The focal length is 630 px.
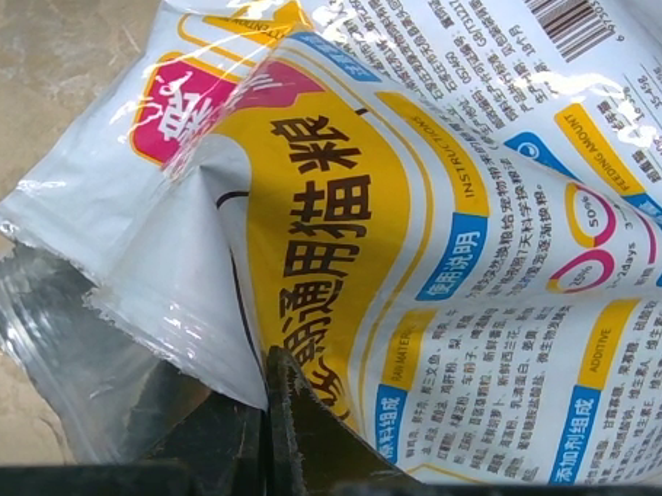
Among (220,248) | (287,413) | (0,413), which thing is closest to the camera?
(287,413)

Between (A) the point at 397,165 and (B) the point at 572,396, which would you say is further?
(B) the point at 572,396

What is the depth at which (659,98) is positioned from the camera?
0.697ft

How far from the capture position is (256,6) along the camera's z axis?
206 mm

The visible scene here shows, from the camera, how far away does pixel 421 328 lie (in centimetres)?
18.5

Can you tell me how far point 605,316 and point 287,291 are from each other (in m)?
0.105

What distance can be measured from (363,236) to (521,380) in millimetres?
83

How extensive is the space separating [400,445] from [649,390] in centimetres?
8.3

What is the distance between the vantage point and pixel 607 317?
200mm

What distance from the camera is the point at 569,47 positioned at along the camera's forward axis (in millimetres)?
209

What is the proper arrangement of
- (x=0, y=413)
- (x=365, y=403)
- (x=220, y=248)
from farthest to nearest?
1. (x=0, y=413)
2. (x=365, y=403)
3. (x=220, y=248)

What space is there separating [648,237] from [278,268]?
0.358 feet

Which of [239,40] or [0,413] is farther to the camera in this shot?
[0,413]

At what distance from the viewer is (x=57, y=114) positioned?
1.211ft

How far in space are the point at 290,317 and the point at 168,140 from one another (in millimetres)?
76

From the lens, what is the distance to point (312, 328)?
0.165 m

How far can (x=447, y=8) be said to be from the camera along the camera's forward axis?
206 millimetres

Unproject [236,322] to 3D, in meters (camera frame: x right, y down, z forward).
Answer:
(-0.019, 0.014, 0.122)

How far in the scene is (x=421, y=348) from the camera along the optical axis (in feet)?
0.622

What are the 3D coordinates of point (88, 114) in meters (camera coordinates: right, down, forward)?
(-0.079, -0.044, 0.202)

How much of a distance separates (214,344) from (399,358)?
8.5 centimetres

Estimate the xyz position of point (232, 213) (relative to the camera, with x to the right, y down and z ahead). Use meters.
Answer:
(-0.021, -0.007, 0.134)
